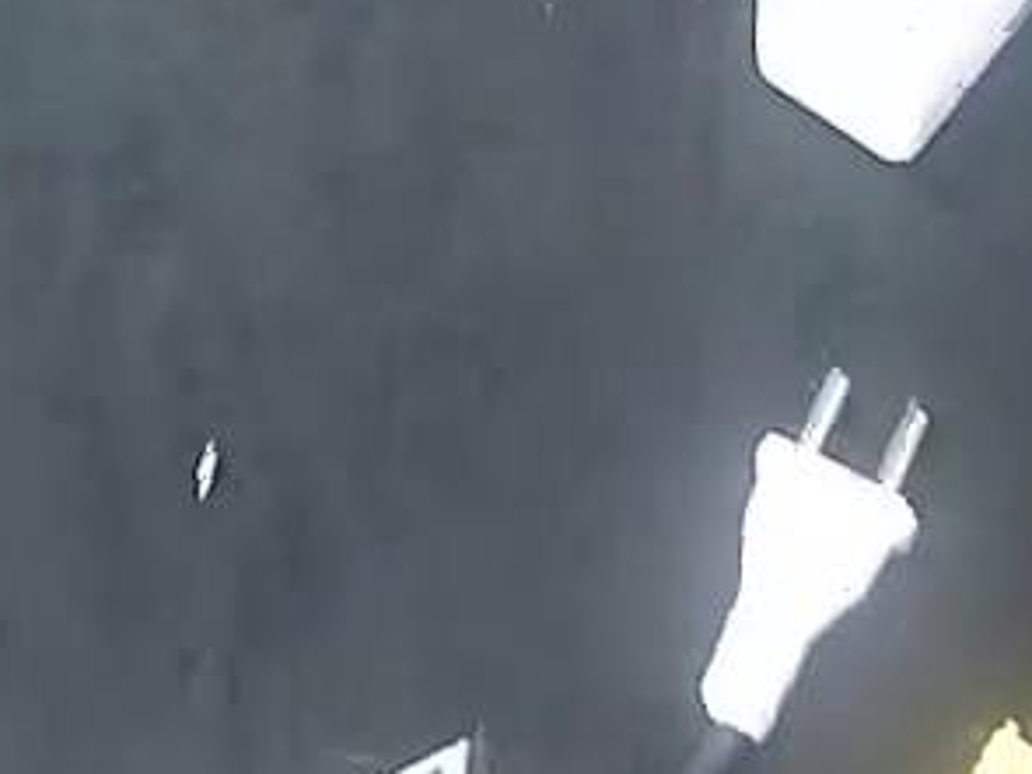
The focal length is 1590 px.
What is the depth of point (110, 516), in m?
0.257
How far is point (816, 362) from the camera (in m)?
0.244
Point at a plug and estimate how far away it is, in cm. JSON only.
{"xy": [827, 523], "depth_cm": 22.9}
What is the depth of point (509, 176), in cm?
25.7
